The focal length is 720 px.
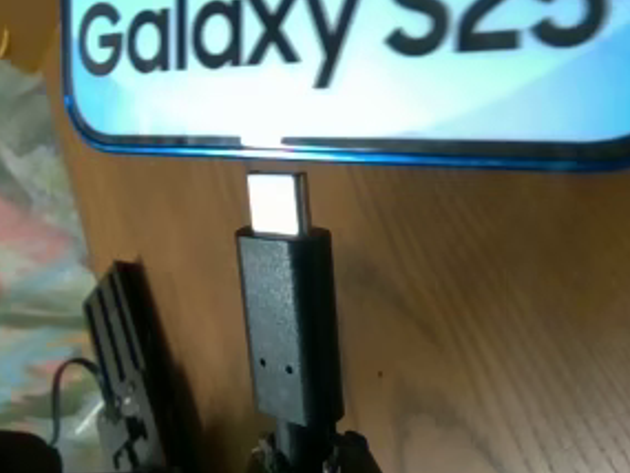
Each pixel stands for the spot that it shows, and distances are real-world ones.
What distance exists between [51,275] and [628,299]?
98.9 cm

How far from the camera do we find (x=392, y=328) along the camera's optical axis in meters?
0.393

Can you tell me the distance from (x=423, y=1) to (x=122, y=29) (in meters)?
0.040

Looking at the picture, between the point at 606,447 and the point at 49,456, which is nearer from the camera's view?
the point at 606,447

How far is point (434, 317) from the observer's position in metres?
0.374

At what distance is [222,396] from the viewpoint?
19.04 inches

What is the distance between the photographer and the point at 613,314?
0.310 m

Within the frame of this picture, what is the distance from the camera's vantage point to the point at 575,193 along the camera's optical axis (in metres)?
0.332

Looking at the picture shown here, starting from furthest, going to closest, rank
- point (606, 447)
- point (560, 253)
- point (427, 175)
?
point (427, 175)
point (560, 253)
point (606, 447)

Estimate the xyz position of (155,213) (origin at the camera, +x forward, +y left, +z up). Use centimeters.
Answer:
(58.4, 13.1, 1.9)

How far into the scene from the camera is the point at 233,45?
0.245 feet

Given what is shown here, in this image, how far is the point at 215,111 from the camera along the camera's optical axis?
0.253ft

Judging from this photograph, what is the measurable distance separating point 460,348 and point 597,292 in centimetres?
7.4

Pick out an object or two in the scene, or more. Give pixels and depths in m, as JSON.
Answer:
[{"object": "charger", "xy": [284, 321], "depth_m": 0.089}]

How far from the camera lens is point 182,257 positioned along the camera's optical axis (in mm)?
545

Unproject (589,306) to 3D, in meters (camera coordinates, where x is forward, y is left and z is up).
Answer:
(0.319, -0.120, -0.031)

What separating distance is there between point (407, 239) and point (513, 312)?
7.7 centimetres

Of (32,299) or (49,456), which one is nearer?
(49,456)
